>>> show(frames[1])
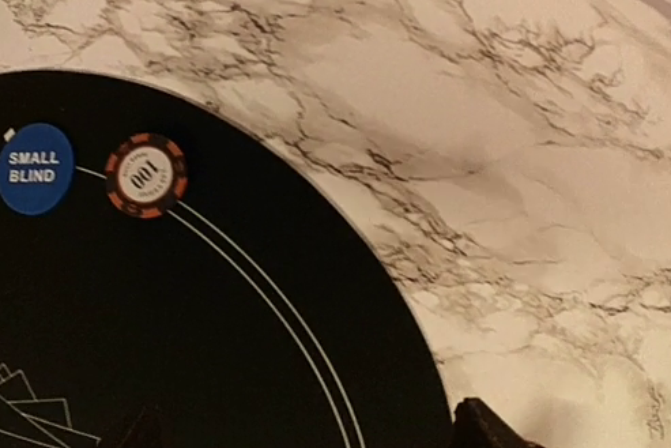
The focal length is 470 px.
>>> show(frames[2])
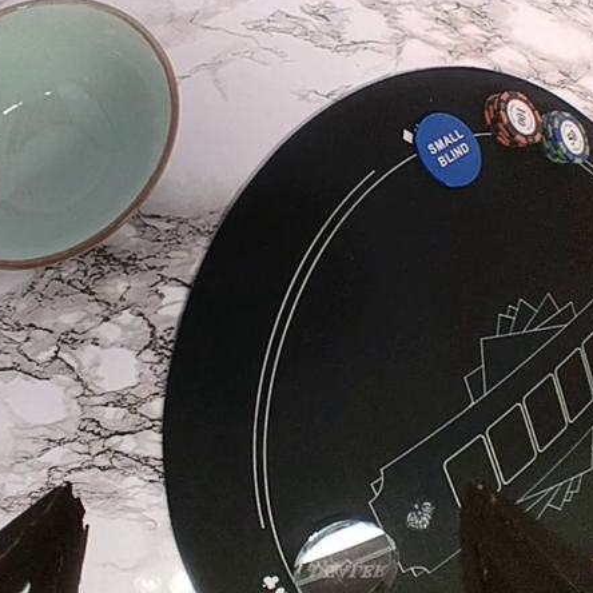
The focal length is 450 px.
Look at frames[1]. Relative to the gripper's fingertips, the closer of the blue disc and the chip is the chip.
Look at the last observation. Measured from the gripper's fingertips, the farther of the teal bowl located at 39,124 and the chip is the chip.
